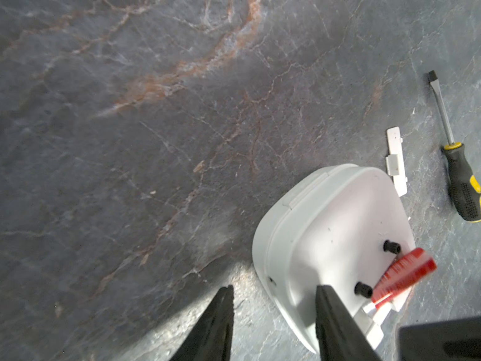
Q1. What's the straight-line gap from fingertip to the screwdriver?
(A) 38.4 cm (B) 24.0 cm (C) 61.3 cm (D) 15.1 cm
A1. B

